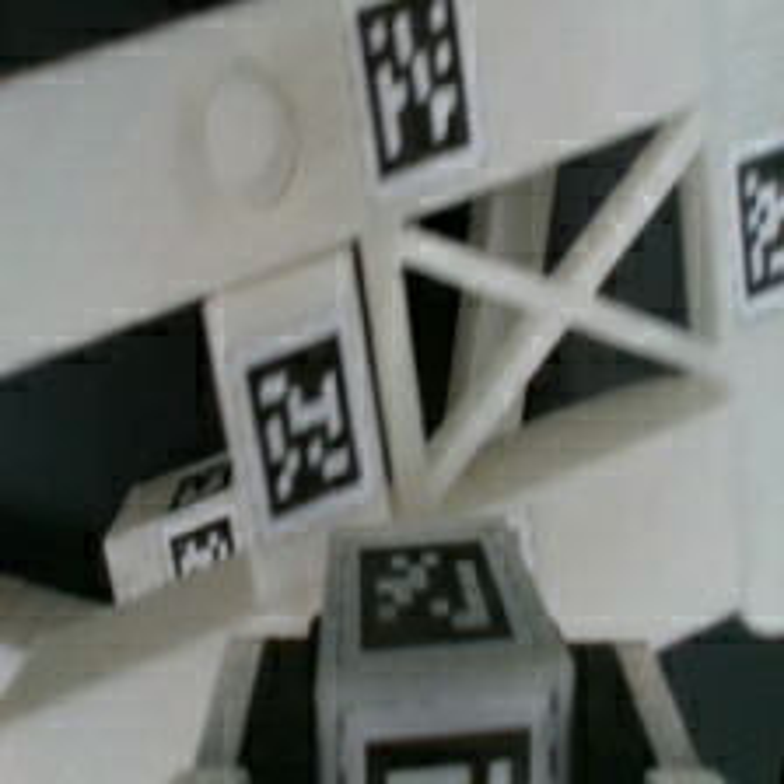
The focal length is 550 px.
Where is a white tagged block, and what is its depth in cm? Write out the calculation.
Position in the image: (288, 351)
Endpoints: (230, 437), (375, 413)
Size in the image = sqrt((375 - 230)**2 + (437 - 413)**2) = 147 px
Physical size ~ 3.0 cm
Distance from the camera = focal length * physical size / size in the image = 550 * 3.0 / 147 = 11.2 cm
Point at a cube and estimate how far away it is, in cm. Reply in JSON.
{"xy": [180, 523], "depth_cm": 18.4}
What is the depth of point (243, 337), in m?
0.112
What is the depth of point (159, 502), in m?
0.193
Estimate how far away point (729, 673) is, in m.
0.246
